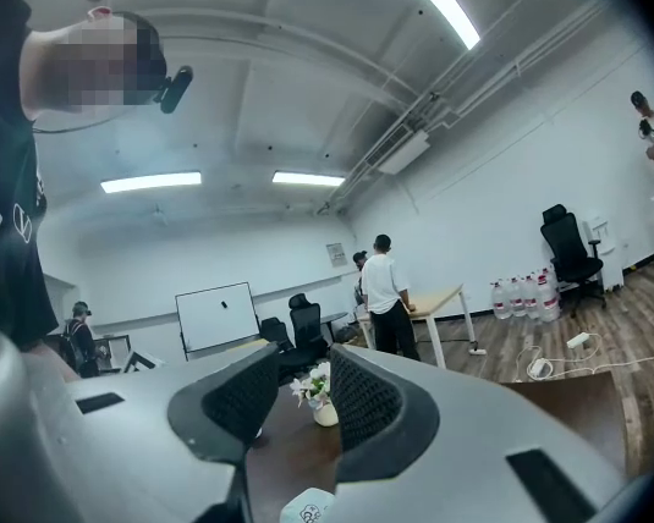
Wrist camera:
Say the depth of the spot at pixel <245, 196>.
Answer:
318.8 cm
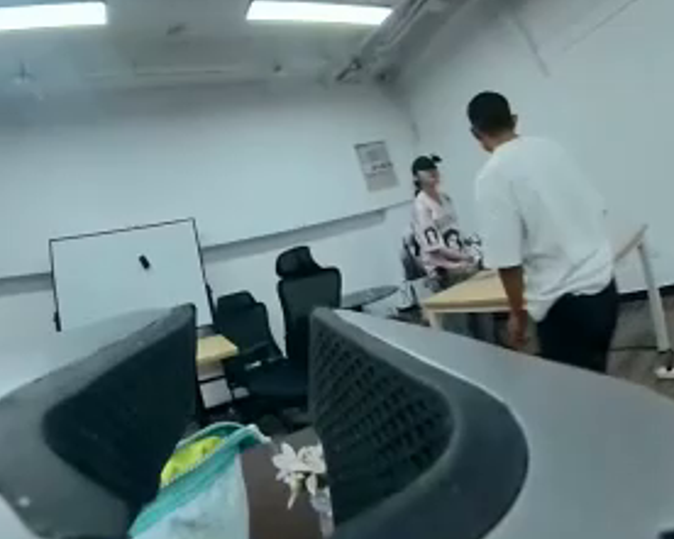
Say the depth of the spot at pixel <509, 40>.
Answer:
298.8 cm
